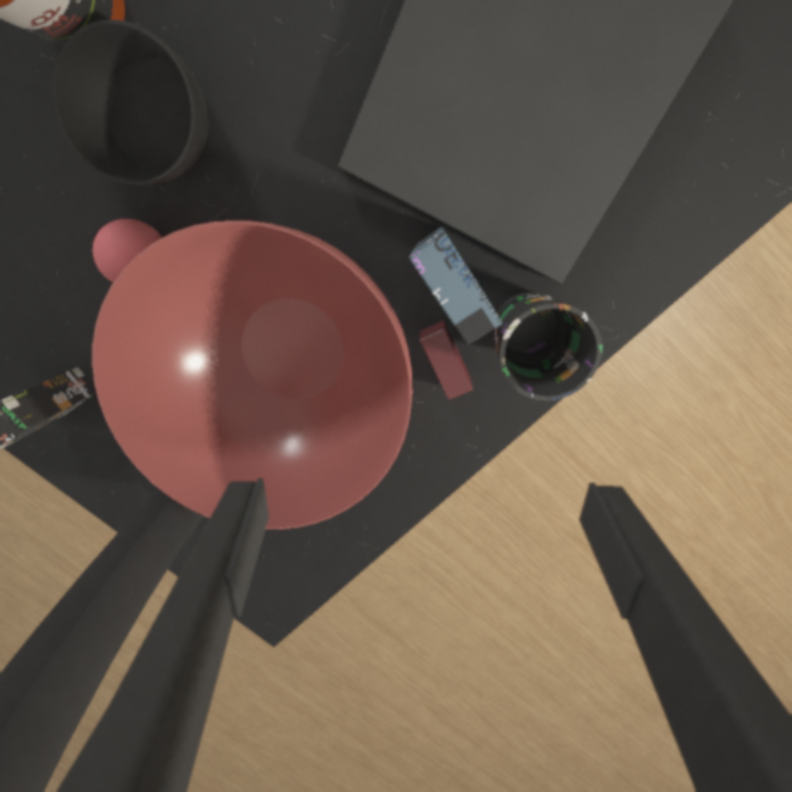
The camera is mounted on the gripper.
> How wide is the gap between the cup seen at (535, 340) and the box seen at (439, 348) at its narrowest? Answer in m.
0.03
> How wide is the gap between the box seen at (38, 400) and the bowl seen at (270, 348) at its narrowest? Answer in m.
0.09
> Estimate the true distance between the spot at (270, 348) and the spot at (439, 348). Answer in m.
0.16
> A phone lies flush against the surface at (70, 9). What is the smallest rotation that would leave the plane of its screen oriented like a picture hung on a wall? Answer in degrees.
0
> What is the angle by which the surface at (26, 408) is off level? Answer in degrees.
90
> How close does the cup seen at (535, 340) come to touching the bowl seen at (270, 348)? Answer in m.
0.06
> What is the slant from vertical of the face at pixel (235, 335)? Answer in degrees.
57
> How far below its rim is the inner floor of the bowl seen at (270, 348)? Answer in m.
0.12
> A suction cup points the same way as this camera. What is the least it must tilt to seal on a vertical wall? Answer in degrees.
70
